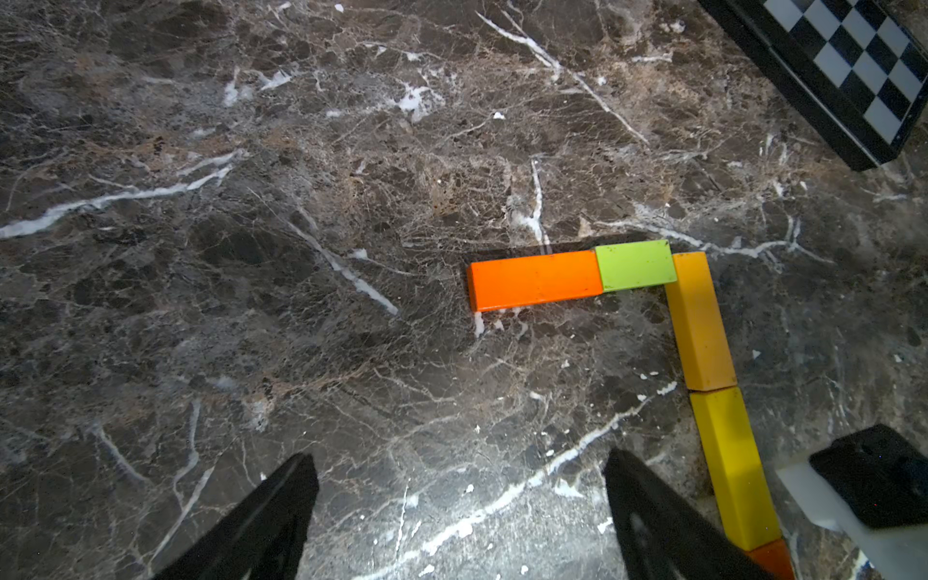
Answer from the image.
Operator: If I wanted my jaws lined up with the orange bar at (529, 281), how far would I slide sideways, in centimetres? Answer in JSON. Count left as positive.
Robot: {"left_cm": -4.8}
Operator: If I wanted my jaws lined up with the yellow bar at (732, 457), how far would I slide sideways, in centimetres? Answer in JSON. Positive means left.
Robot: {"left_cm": -18.3}
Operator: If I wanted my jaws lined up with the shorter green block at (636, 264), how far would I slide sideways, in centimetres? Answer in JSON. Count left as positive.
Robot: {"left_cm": -12.6}
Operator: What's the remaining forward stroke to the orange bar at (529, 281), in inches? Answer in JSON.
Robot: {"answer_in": 4.9}
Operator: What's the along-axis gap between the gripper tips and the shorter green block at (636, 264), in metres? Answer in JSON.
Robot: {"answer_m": 0.145}
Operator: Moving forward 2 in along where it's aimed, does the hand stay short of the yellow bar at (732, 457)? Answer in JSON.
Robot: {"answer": true}
